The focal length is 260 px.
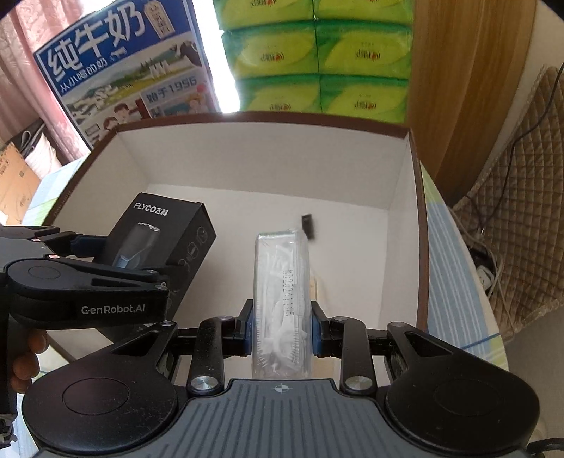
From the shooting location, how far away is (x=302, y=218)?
28.2 centimetres

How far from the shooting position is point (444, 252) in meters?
0.254

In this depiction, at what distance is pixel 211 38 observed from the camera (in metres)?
0.278

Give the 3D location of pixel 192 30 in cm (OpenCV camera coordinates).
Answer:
(-11.6, -28.0, 24.6)

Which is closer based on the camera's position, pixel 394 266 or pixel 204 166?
pixel 394 266

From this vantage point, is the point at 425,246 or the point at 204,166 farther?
the point at 204,166

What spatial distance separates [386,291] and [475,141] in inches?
25.92

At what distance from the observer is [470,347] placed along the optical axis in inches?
7.85

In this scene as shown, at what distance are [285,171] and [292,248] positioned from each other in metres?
0.170

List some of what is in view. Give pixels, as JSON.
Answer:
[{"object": "clear packet", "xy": [282, 282]}]

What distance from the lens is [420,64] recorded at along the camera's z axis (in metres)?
0.380

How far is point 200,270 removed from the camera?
0.911 ft

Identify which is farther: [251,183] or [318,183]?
[251,183]

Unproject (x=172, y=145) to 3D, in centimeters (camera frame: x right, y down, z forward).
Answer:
(-12.9, -11.7, 27.8)

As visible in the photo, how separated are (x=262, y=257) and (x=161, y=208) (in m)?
0.127

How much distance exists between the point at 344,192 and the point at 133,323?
242 millimetres

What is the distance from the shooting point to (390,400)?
0.158 ft

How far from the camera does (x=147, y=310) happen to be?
0.123 m
